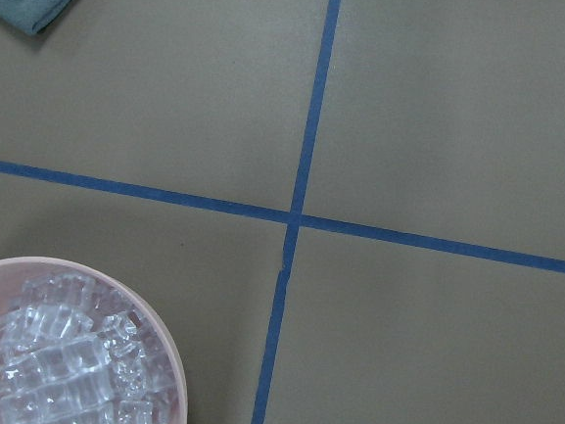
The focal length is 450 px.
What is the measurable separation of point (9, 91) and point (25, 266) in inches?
7.47

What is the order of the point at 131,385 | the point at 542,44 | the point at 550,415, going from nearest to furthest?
the point at 131,385 → the point at 550,415 → the point at 542,44

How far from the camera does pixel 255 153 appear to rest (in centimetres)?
38.9

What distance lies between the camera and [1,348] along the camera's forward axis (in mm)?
328

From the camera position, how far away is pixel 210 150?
0.390m

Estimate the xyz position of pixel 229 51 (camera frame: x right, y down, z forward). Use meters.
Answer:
(-0.046, -0.141, 0.398)

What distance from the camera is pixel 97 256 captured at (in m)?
0.384

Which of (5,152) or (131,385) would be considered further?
(5,152)

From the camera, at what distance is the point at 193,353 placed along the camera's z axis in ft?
1.229

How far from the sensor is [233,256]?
382 millimetres

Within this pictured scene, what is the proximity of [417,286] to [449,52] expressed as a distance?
0.205 metres

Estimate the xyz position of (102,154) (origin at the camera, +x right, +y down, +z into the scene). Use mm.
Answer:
(-156, -50, 392)

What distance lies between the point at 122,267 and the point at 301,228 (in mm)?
154

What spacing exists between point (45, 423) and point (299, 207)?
0.245m

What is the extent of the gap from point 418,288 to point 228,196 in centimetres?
17.7

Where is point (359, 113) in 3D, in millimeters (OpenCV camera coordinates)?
(67, -85, 391)

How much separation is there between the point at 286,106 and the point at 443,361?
0.251 m

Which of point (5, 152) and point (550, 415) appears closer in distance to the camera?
point (550, 415)

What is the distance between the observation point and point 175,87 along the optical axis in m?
0.396

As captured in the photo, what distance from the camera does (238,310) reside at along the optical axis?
0.377 metres

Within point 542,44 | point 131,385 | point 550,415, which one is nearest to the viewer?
point 131,385

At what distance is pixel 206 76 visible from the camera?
0.397 m

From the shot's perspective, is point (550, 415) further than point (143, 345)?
Yes
